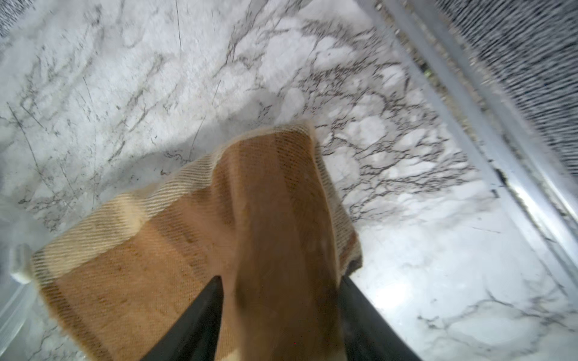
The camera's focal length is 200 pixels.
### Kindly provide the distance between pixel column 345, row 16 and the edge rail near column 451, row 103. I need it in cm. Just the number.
11.0

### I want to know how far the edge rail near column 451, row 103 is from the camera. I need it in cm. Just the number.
16.1

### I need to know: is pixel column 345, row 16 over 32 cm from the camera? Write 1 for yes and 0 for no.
0

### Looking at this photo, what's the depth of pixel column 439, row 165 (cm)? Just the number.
15.9

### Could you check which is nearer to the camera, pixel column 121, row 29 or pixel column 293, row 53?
pixel column 293, row 53

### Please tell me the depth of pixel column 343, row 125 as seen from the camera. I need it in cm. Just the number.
17.5

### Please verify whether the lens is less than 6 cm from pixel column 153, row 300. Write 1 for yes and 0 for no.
0

